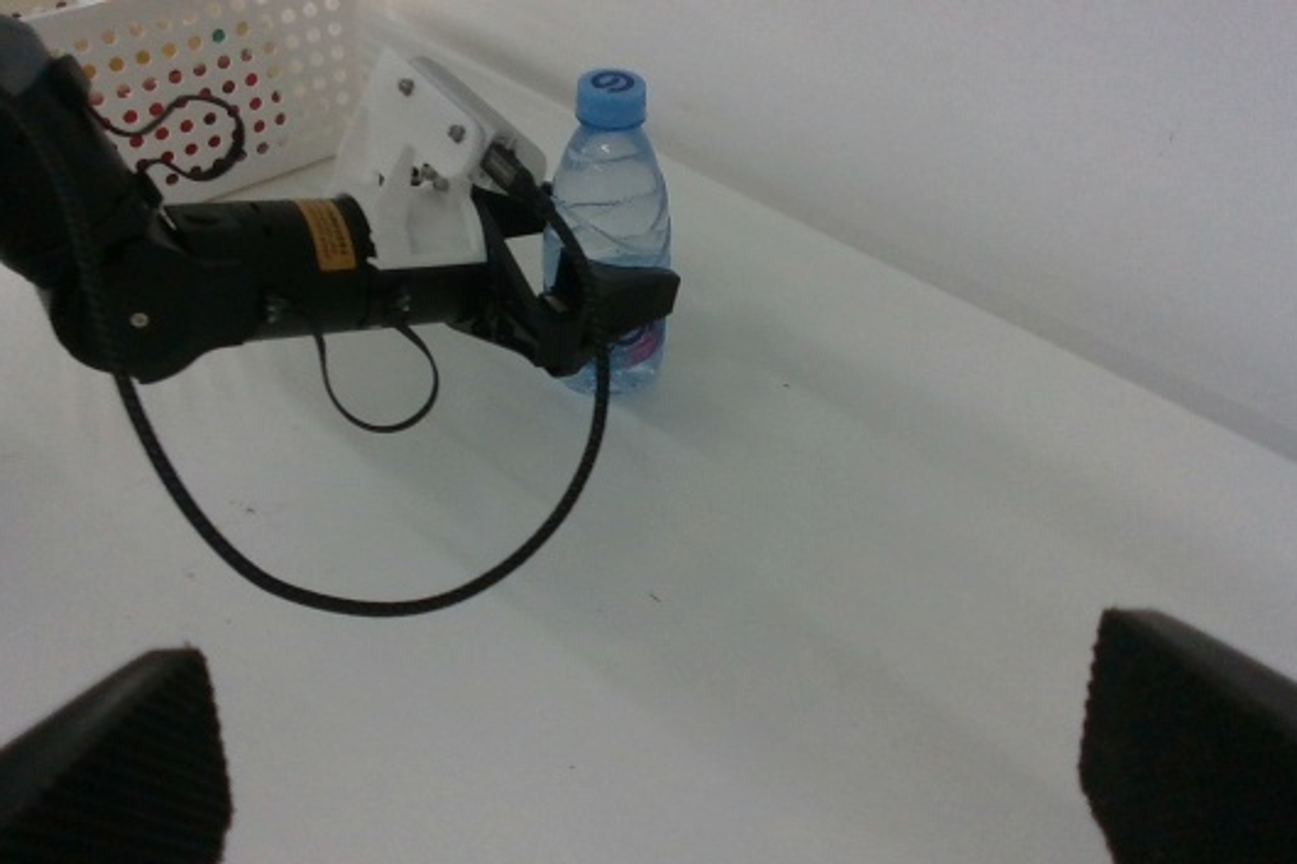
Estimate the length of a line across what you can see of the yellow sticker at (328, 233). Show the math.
Actual size ≈ 2.9 cm
Edge pixels: (317, 202), (342, 271)
Size in the image = √((342 - 317)² + (271 - 202)²) = 73 px
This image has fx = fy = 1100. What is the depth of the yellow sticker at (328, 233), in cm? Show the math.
Depth = focal length · actual size / size in the image = 1100 · 2.9 / 73 = 43.7 cm
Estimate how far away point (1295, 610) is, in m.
0.502
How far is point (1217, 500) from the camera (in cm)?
54.9
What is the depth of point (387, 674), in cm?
44.8
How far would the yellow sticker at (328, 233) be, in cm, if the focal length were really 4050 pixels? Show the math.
Depth = focal length · actual size / size in the image = 4050 · 2.9 / 73 = 160.9 cm
